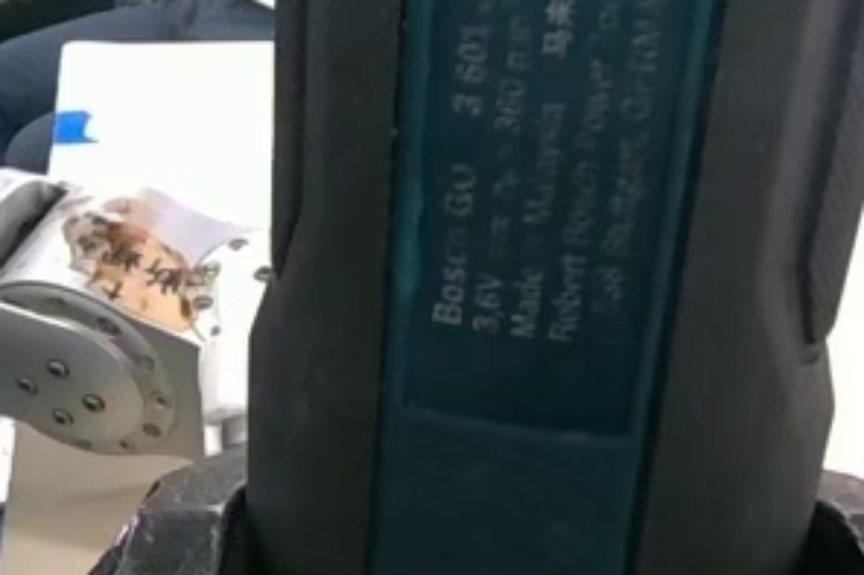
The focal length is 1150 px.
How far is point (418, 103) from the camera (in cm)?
5.9
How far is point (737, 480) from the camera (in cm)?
6.5
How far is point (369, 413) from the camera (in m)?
0.065
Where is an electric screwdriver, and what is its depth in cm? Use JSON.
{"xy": [591, 10], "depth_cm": 5.7}
